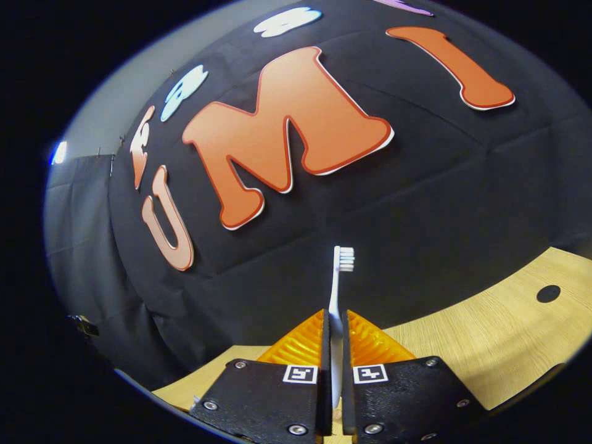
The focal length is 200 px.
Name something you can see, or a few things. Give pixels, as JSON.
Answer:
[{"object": "desktop", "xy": [492, 339]}, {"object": "toothbrush", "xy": [335, 298]}]

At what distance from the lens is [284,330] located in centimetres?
42.6

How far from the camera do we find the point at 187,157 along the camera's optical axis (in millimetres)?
359

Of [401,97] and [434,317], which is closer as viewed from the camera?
[401,97]

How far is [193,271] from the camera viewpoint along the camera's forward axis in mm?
465

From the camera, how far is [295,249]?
332mm

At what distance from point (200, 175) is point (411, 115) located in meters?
0.383

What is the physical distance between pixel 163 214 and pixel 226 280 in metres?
0.263

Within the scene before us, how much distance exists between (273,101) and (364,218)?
10.13 inches

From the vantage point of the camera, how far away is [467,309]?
24.3 cm

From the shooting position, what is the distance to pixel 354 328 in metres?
0.103

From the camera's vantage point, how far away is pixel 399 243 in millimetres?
270

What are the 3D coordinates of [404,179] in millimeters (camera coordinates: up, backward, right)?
(69, -238, 146)

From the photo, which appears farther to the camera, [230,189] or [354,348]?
[230,189]

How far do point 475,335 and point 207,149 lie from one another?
0.610m

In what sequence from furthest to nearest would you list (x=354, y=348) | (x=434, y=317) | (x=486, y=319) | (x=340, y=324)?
(x=434, y=317), (x=486, y=319), (x=340, y=324), (x=354, y=348)

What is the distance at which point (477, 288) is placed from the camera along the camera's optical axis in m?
0.244

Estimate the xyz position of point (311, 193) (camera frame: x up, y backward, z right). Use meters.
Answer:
(0.048, -0.291, 0.023)
